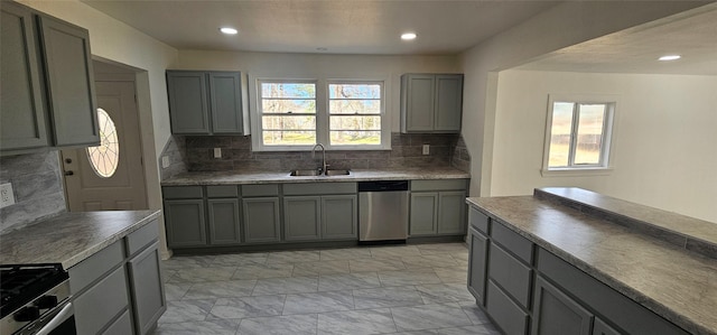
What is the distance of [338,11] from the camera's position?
8.07 ft

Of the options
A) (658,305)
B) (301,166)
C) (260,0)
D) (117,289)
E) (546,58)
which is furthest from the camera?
(301,166)

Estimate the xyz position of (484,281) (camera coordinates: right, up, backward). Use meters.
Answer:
(0.95, -0.86, -2.34)

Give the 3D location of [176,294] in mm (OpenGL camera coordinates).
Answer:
(-1654, -1150, -2816)

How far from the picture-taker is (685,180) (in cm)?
475

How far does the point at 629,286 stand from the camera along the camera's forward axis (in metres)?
1.19

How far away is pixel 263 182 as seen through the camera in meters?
3.57

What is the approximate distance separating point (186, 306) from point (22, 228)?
1244mm

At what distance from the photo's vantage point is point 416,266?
3359 millimetres

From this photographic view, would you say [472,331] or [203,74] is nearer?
[472,331]

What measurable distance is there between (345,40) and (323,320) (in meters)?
2.75

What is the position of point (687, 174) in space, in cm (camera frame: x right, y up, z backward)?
(503, -10, -474)

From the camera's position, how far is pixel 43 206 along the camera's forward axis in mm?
2037

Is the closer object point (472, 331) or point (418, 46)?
point (472, 331)

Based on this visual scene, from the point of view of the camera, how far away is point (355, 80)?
4195 millimetres

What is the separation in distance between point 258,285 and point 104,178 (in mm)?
2332

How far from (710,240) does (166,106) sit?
4.53m

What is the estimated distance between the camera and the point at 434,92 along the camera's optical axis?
4004 millimetres

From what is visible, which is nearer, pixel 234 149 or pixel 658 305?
pixel 658 305

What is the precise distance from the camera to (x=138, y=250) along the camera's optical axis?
2.01m

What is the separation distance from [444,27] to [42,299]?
325 centimetres

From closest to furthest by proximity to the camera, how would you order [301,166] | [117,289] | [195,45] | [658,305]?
1. [658,305]
2. [117,289]
3. [195,45]
4. [301,166]

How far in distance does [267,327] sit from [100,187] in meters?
2.83
